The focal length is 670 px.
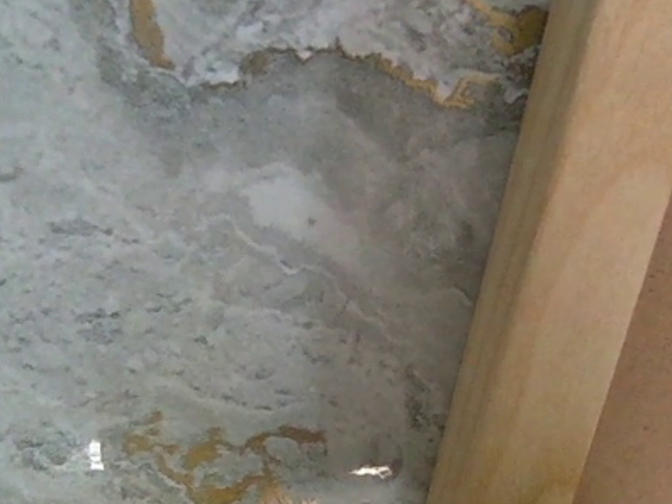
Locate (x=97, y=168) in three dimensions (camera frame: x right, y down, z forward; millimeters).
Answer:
(-28, -10, 82)

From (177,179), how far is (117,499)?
0.045 metres

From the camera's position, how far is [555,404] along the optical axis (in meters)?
0.082

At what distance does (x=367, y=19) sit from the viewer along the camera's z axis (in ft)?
0.264

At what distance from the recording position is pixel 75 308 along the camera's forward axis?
0.086 m

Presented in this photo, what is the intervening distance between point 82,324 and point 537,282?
0.187 ft

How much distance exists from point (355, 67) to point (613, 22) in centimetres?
3.0

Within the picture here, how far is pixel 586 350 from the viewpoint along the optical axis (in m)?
0.081

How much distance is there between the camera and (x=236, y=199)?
0.277 feet

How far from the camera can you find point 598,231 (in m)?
0.078

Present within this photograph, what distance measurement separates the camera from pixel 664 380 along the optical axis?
0.094 m

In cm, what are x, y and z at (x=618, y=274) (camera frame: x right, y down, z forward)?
(3.5, 0.3, 7.9)

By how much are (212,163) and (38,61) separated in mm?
22

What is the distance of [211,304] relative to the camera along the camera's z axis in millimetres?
87

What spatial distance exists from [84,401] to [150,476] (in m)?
0.014

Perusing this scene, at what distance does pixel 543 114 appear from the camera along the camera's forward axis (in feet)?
0.263

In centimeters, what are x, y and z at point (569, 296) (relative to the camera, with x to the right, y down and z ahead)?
(2.9, 0.5, 8.0)
